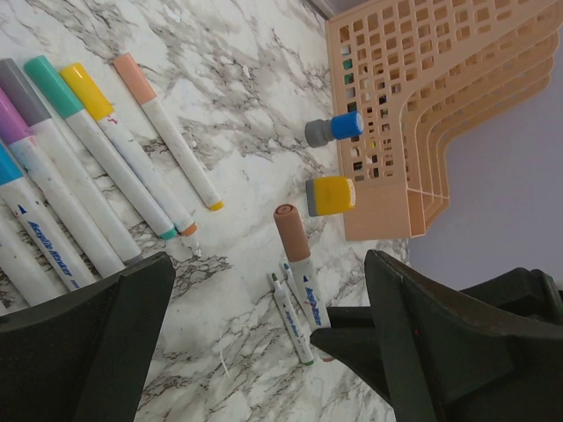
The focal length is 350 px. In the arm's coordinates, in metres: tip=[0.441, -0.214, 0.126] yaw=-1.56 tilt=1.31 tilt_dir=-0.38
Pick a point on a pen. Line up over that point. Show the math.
Pen: at (14, 83)
Spot straight below the gripper: (125, 270)
Error right in the image ≈ -0.073 m
Error up in the image ≈ 0.083 m
Image right, in the arm's axes = (cos(yaw), sin(yaw)) = (cos(-1.56), sin(-1.56)) = (0.011, -1.000)
Image up, in the arm's axes = (-sin(yaw), cos(yaw)) = (1.000, 0.011)
Move = error right × image right + error up × image up = -0.073 × (0.011, -1.000) + 0.083 × (1.000, 0.011) = (0.082, 0.074) m
Target = tip + move = (0.441, -0.214) + (0.082, 0.074) = (0.523, -0.140) m
Length of the move = √(0.082² + 0.074²) = 0.110 m
Lined up to begin with (within 0.02 m)? 0.110 ≥ 0.02, so no
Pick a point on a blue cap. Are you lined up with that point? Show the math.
Blue cap: at (347, 125)
Spot straight below the gripper: (125, 270)
Error right in the image ≈ 0.212 m
Error up in the image ≈ 0.171 m
Image right, in the arm's axes = (cos(yaw), sin(yaw)) = (cos(-1.56), sin(-1.56)) = (0.011, -1.000)
Image up, in the arm's axes = (-sin(yaw), cos(yaw)) = (1.000, 0.011)
Move = error right × image right + error up × image up = 0.212 × (0.011, -1.000) + 0.171 × (1.000, 0.011) = (0.173, -0.210) m
Target = tip + move = (0.441, -0.214) + (0.173, -0.210) = (0.614, -0.424) m
Length of the move = √(0.173² + (-0.210)²) = 0.272 m
Lined up (within 0.02 m)? 0.272 ≥ 0.02, so no
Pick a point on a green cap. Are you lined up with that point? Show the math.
Green cap: at (41, 72)
Spot straight below the gripper: (125, 270)
Error right in the image ≈ -0.063 m
Error up in the image ≈ 0.095 m
Image right, in the arm's axes = (cos(yaw), sin(yaw)) = (cos(-1.56), sin(-1.56)) = (0.011, -1.000)
Image up, in the arm's axes = (-sin(yaw), cos(yaw)) = (1.000, 0.011)
Move = error right × image right + error up × image up = -0.063 × (0.011, -1.000) + 0.095 × (1.000, 0.011) = (0.094, 0.064) m
Target = tip + move = (0.441, -0.214) + (0.094, 0.064) = (0.535, -0.150) m
Length of the move = √(0.094² + 0.064²) = 0.114 m
Lined up (within 0.02 m)? 0.114 ≥ 0.02, so no
